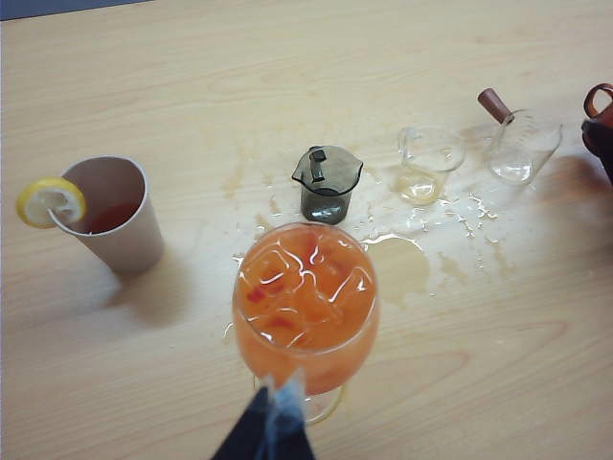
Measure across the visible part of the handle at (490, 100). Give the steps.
Actual size ≈ 4.0 cm
Edges: (481, 92), (506, 116)
Size in the image = sqrt((506 - 481)^2 + (116 - 92)^2) = 35 px
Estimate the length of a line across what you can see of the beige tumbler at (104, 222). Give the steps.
Actual size ≈ 10.1 cm
Edges: (88, 159), (118, 271)
Size in the image = sqrt((118 - 88)^2 + (271 - 159)^2) = 116 px
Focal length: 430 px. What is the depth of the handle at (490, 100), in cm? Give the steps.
Distance = focal length * actual size / size in the image = 430 * 4.0 / 35 = 49.1 cm
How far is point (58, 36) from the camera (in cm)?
57.0
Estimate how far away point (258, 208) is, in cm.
45.1
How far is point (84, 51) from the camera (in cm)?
55.8
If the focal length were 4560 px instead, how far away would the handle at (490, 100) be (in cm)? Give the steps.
Distance = focal length * actual size / size in the image = 4560 * 4.0 / 35 = 521.1 cm
